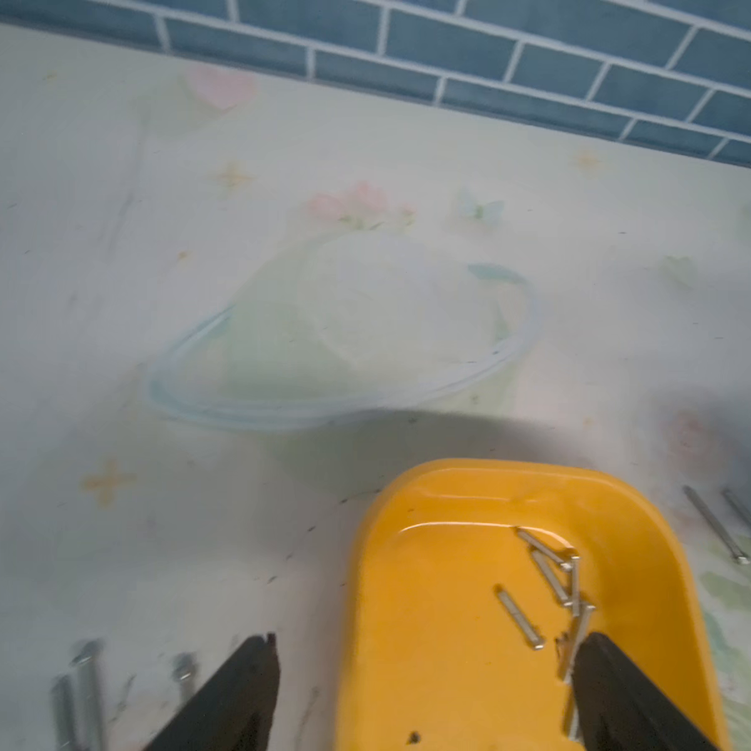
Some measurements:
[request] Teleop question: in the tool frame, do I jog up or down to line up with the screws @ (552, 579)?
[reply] down
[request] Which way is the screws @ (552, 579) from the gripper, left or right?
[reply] right
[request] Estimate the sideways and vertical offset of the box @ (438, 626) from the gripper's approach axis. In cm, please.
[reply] right: 0.8 / down: 11.4
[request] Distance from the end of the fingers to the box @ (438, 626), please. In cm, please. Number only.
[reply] 14.4
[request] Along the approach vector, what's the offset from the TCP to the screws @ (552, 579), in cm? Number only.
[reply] 11.4
